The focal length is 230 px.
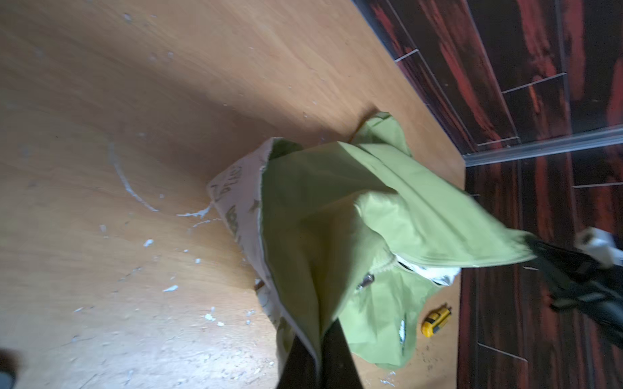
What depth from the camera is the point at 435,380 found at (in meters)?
0.539

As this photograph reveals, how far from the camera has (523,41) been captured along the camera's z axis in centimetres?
44.7

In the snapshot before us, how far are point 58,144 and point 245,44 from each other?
0.208 m

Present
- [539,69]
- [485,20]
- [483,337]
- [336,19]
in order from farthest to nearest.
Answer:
1. [483,337]
2. [539,69]
3. [485,20]
4. [336,19]

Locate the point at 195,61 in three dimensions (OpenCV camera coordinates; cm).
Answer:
(-12.3, -13.2, 24.6)

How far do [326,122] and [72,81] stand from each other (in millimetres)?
281

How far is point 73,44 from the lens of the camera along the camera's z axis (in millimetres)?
189

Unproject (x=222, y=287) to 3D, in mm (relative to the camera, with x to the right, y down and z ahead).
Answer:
(-95, 94, 244)

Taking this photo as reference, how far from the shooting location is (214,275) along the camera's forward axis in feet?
0.787

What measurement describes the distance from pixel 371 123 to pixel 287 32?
0.189m

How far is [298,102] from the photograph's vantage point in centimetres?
33.2

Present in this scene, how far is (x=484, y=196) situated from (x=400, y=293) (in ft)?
2.052

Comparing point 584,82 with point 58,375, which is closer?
point 58,375

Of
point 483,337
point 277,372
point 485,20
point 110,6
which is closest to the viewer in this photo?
point 110,6

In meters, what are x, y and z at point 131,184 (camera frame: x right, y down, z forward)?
(-0.158, -0.008, 0.204)

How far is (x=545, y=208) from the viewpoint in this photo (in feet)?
2.116

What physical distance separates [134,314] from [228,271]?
8.3 centimetres

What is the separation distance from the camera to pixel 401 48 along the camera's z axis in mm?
529

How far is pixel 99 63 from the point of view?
0.198 meters

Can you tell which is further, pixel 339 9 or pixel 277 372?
pixel 339 9

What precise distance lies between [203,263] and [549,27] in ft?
2.259

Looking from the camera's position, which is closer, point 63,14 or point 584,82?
point 63,14

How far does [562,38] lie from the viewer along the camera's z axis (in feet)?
1.394
